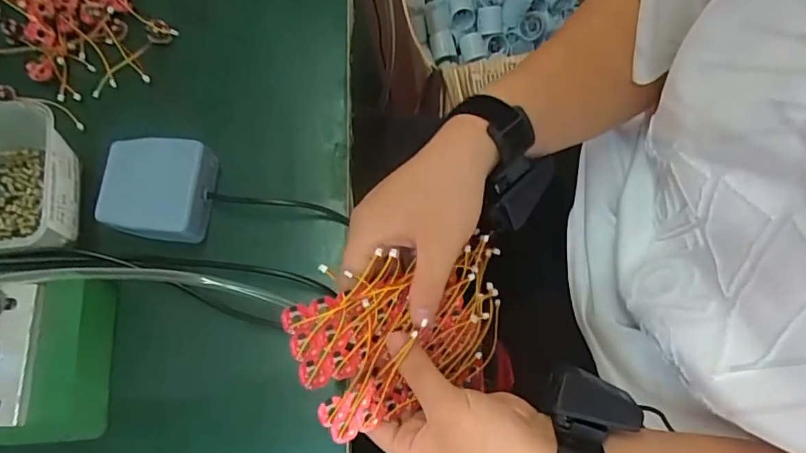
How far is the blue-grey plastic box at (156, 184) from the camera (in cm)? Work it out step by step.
Opposite edges: (99, 190), (214, 190)
True size ≈ 9.3 cm
Apparent size = 214 - 99 = 115 px
Focal length ≈ 530 px
Distance from the camera = focal length · true size / apparent size = 530 · 9.3 / 115 = 42.9 cm
